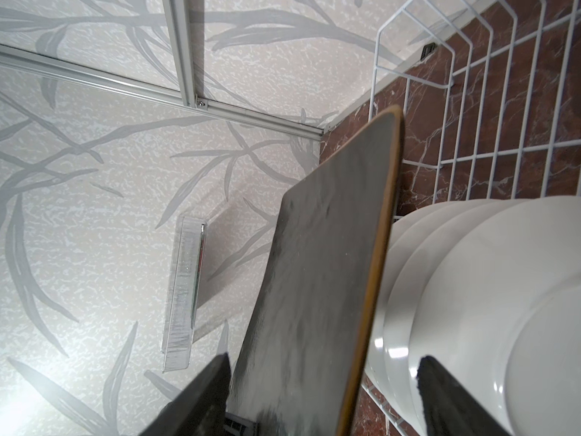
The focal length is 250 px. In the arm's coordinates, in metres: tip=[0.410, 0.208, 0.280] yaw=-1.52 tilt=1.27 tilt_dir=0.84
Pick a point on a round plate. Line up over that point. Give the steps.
Round plate: pixel (554, 244)
Going straight down, the gripper lands at: (505, 342)
Offset right in the image ≈ 0.023 m
Offset up in the image ≈ 0.051 m
Image right, in the arm's axes = (cos(yaw), sin(yaw)) = (cos(-1.52), sin(-1.52)) = (0.051, -0.999)
Image up, in the arm's axes = (-sin(yaw), cos(yaw)) = (0.999, 0.051)
Move = offset right · image right + offset up · image up = 0.023 · (0.051, -0.999) + 0.051 · (0.999, 0.051) = (0.052, -0.020) m
Goal = tip + move = (0.410, 0.208) + (0.052, -0.020) = (0.462, 0.188) m
Distance to move = √(0.052² + (-0.020)²) = 0.056 m
Lined up before moving (within 0.02 m)? 0.056 ≥ 0.02, so no
